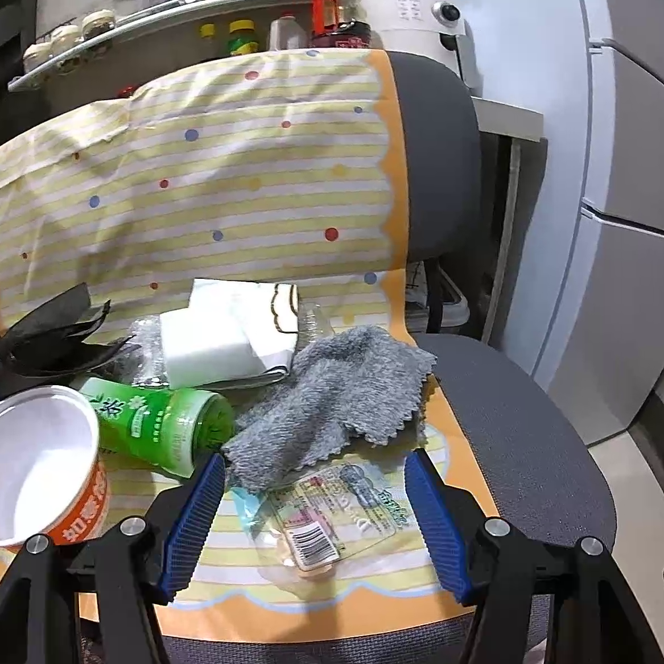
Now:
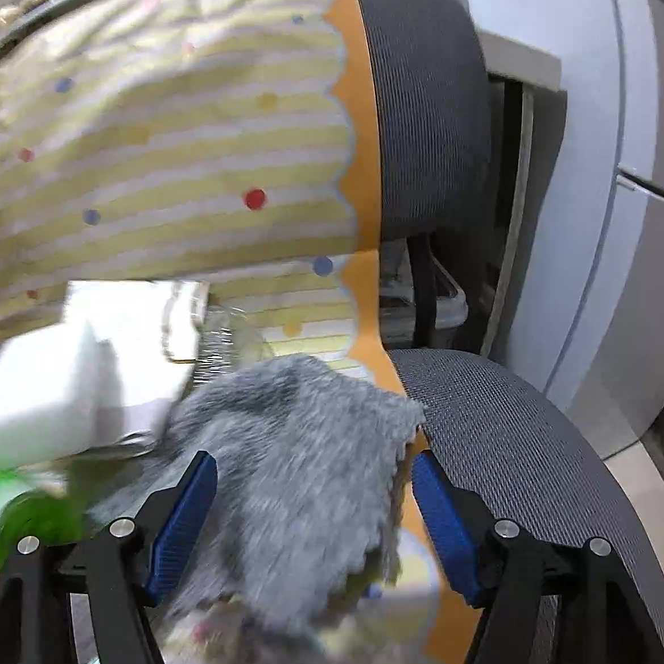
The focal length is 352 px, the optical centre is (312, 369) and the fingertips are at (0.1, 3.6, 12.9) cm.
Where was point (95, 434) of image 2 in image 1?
[252, 367]
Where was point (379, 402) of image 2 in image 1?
[412, 350]
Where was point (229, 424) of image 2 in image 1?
[327, 364]
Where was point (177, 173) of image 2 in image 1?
[281, 213]
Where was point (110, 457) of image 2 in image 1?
[249, 386]
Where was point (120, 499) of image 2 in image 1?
[258, 410]
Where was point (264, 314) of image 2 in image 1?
[332, 308]
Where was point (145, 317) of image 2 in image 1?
[258, 305]
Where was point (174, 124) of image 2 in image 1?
[279, 180]
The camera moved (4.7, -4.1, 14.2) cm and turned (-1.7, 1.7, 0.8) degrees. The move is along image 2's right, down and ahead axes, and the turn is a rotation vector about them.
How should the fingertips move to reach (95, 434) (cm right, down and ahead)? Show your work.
Same point in image 1: (252, 367)
Lens distortion: too large to triangulate
Estimated depth ≈ 14.4 cm
Right of the camera ≈ -10.4 cm
Down from the camera ≈ 3.1 cm
Offset = (right, down, depth) - fingertips = (-10.4, 3.1, 14.4) - (0.1, 3.6, 12.9) = (-10.5, -0.5, 1.5) cm
Between the fingers? no
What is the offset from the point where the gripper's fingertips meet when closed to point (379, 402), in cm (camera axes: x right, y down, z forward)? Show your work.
Same point in image 1: (412, 350)
Lens distortion: small
With the camera's turn undone = (412, 350) rotated by (1.7, -1.7, -0.8) degrees = (401, 338)
Parallax in y = 338 - 402 = -64 px
Pixels from centre = 338 - 369 = -31 px
Depth = (focal length · move down - pixels from centre · move ahead) / parallax = (352 · (-4.1) - (-31) · 14.2) / (-64) = (-1443.2 - (-440.2)) / (-64) = -1003 / (-64) = 15.7 cm
Right of the camera = (x - centre x) · depth / focal length = (379 - 312) · 15.7 / 352 = 3.0 cm
Down from the camera = (y - centre y) · depth / focal length = (402 - 369) · 15.7 / 352 = 1.5 cm
Offset = (right, down, depth) - fingertips = (3.0, 1.5, 15.7) - (0.1, 3.6, 12.9) = (2.9, -2.1, 2.8) cm
Between the fingers? no
